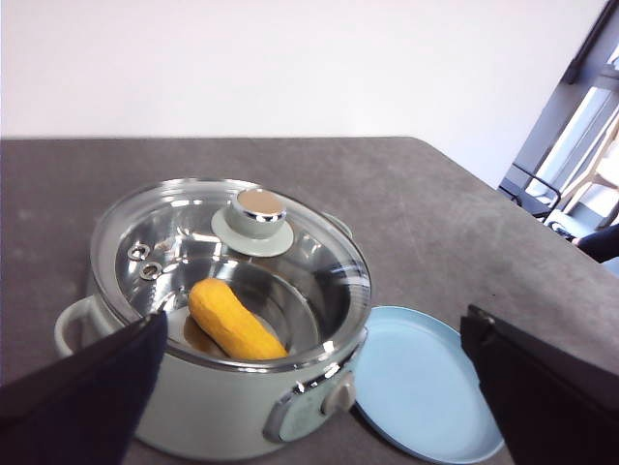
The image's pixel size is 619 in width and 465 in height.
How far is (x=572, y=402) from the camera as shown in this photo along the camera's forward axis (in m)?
0.07

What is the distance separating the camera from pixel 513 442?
0.08 metres

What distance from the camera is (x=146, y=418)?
8.2 centimetres

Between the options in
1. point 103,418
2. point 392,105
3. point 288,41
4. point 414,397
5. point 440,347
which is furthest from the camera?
point 392,105

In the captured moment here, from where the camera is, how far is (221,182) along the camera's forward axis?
473 millimetres

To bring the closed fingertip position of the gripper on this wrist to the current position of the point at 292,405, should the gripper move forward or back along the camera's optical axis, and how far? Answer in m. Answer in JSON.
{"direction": "forward", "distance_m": 0.193}

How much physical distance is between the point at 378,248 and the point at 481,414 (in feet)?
2.09

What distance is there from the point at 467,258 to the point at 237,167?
44.1cm

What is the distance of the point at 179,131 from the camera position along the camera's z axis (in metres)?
0.84

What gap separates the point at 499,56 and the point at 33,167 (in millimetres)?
1180

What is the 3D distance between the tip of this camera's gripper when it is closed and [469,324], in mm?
46

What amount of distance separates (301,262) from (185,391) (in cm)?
37.6

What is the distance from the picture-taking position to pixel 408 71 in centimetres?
109.0

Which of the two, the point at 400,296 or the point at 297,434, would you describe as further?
the point at 400,296

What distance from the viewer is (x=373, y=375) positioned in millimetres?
495

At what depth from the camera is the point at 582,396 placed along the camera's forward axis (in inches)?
2.67

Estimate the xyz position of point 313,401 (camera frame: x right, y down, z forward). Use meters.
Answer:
(-0.002, 0.130, 0.340)

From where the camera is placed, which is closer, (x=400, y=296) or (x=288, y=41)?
(x=400, y=296)

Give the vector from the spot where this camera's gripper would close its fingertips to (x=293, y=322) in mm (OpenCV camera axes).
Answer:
(-25, 68, 337)

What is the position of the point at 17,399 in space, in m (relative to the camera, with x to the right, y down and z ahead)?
(-0.043, 0.024, 0.062)

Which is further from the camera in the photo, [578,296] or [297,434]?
[578,296]

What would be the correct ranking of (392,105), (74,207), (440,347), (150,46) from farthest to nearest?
(392,105) > (150,46) > (74,207) > (440,347)

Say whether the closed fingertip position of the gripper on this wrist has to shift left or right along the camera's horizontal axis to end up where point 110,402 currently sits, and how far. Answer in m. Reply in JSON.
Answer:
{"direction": "left", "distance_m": 0.037}

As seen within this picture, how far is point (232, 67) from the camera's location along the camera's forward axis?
82.0 centimetres

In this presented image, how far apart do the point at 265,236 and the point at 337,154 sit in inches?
25.22

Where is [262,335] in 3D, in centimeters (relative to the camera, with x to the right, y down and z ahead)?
(-4.8, 9.1, 39.1)

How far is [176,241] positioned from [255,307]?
0.12 meters
